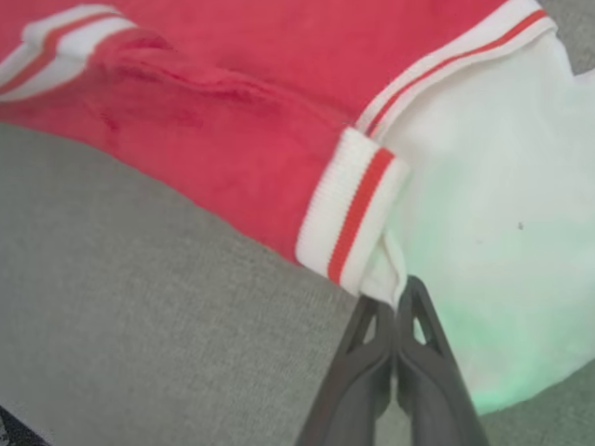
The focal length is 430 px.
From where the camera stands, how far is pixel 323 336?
181 millimetres

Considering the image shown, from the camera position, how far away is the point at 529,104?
0.507 feet

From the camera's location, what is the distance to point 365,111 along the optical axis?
174 millimetres

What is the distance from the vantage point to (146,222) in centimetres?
23.4

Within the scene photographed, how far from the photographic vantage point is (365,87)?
0.178 m

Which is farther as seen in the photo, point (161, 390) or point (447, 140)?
point (161, 390)

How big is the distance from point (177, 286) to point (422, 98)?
0.142 m

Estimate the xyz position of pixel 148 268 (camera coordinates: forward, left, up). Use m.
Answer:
(0.229, 0.072, -0.023)

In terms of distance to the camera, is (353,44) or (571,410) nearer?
(571,410)

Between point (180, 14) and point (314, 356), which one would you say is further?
point (180, 14)

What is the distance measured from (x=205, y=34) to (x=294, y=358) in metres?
0.158

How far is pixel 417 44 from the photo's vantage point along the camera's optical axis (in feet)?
0.572

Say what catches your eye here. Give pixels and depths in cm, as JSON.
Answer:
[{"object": "garment", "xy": [223, 33], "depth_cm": 21.8}]

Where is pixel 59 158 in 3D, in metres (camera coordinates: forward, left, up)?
(0.268, 0.129, 0.035)

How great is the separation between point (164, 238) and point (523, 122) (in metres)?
0.173

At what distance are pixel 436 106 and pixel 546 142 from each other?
1.74 inches

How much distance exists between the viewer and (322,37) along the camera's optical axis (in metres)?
0.195

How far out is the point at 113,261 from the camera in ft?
0.787
